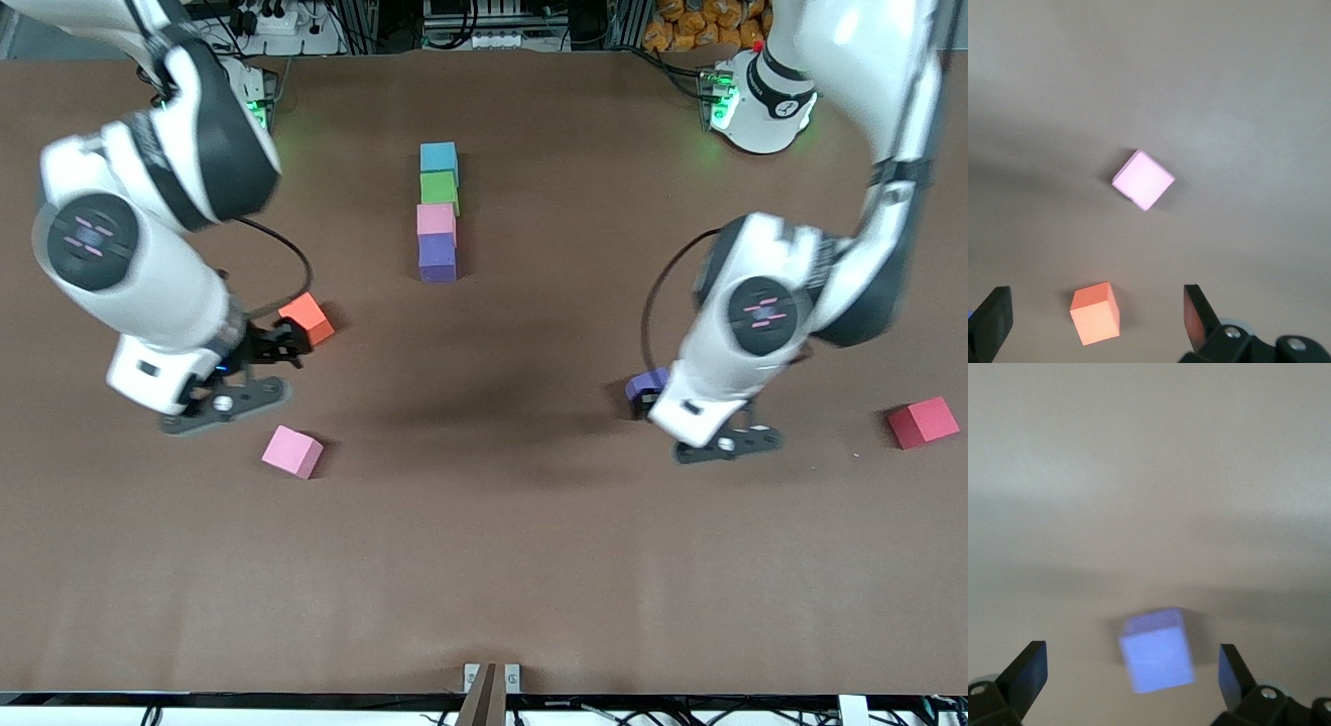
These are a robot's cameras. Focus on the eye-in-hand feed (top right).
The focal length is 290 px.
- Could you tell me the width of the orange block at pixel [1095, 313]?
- 3.0 inches
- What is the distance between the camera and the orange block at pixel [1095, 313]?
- 17.1 inches
